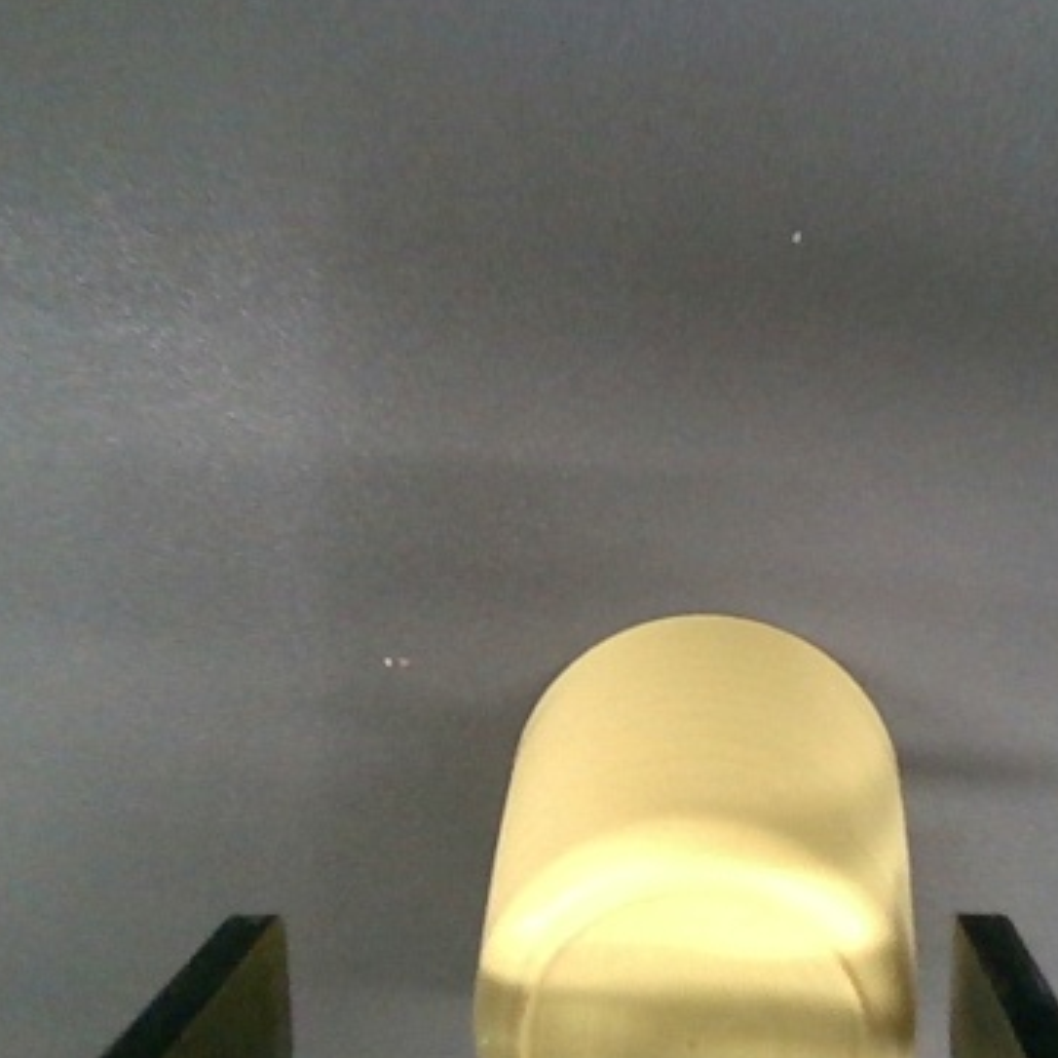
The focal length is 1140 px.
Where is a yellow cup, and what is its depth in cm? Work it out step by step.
Location: (699, 945)
Endpoints: (486, 923), (910, 923)
Size in the image = 910 − 486 = 424 px
Physical size ≈ 5.5 cm
Distance = focal length × physical size ÷ size in the image = 1140 × 5.5 ÷ 424 = 14.8 cm
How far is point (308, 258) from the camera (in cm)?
21.0
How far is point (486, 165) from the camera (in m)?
0.206
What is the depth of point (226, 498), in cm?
21.7
